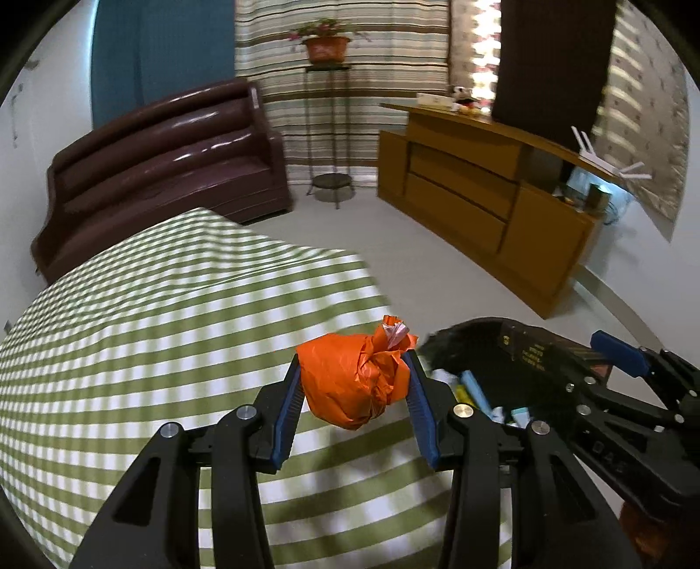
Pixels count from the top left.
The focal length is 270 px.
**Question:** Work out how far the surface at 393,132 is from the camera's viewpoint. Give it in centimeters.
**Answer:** 136.8 cm

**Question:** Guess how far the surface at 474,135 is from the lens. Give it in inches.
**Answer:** 34.9 in

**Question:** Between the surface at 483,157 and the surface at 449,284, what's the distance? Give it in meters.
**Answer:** 0.579 m

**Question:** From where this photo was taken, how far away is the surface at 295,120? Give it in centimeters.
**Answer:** 168.3 cm

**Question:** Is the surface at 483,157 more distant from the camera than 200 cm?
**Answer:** No

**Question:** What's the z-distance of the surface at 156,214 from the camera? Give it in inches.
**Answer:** 45.6 in

